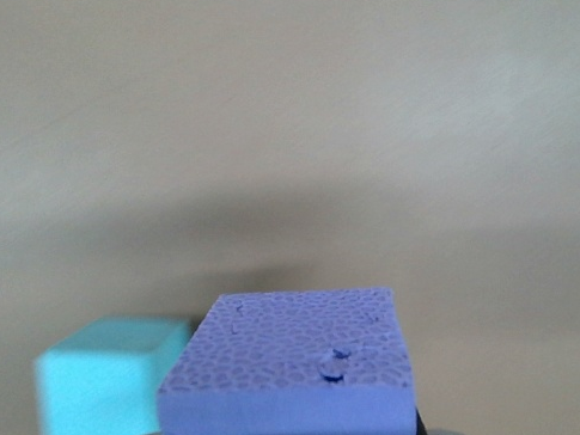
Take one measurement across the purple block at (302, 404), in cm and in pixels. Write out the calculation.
Physical span ≈ 5.9 cm
Edges: (158, 411), (414, 400)
Apparent span = sqrt((414 - 158)^2 + (411 - 400)^2) = 256 px
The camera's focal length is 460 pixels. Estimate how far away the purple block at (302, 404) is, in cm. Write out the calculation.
Depth = focal length * physical span / apparent span = 460 * 5.9 / 256 = 10.6 cm
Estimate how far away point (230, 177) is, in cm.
28.5
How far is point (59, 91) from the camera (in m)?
0.280
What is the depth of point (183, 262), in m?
0.295
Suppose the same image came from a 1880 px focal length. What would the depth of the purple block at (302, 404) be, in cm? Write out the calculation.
Depth = focal length * physical span / apparent span = 1880 * 5.9 / 256 = 43.3 cm
